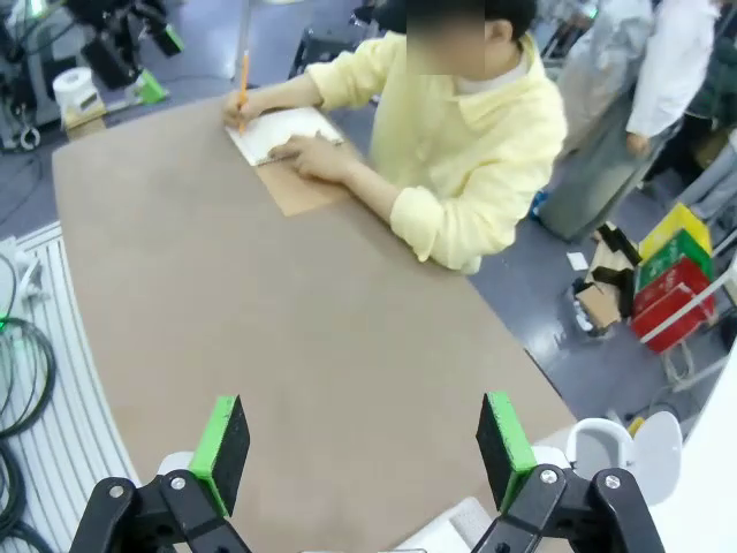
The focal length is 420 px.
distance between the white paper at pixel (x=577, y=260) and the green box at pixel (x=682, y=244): 68.0 centimeters
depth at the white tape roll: 136.7 centimeters
